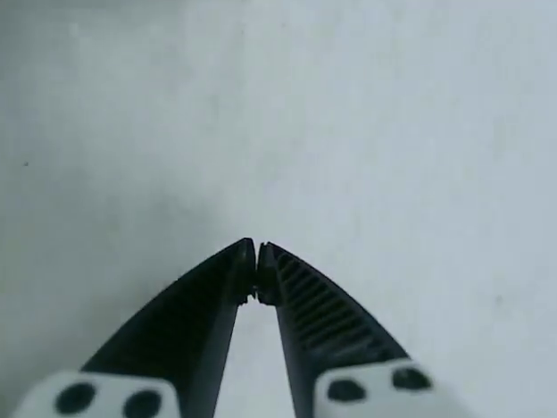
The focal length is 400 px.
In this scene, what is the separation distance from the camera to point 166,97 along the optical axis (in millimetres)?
164

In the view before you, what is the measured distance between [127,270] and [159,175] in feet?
0.126

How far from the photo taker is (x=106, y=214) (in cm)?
15.4

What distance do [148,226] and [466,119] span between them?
157mm

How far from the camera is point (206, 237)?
162 mm

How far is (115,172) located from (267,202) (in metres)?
0.060

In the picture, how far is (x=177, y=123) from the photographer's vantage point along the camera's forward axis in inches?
6.46

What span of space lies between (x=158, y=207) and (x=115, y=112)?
0.041 metres

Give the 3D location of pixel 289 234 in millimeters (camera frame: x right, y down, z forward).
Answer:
(5, 11, 170)

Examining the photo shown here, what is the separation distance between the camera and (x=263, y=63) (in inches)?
6.90

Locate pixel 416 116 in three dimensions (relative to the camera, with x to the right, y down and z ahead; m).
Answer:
(0.065, -0.044, 0.190)

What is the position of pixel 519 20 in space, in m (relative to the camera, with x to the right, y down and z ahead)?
(0.125, -0.098, 0.207)

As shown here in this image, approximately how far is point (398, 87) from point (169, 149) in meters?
0.109

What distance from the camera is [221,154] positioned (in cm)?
16.7

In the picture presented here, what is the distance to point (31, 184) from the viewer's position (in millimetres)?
150

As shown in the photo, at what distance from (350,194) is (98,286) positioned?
0.108 meters

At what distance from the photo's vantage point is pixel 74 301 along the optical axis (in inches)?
5.83

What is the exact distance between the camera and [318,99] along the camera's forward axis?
179 millimetres
